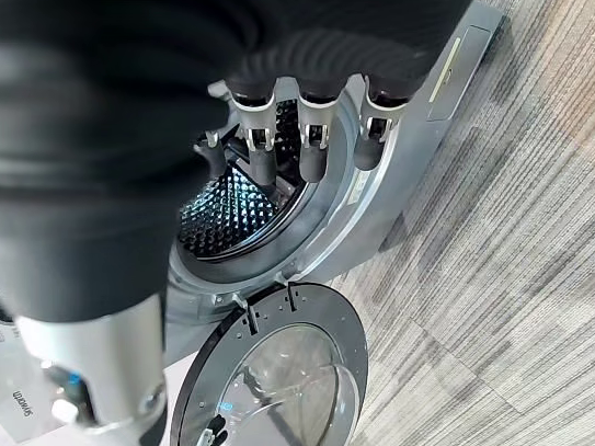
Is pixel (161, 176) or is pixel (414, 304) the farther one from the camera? Pixel (414, 304).
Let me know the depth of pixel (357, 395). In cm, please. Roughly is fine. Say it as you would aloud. Sixty-five centimetres.
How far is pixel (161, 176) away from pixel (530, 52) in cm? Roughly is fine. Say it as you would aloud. Sixty-six centimetres.
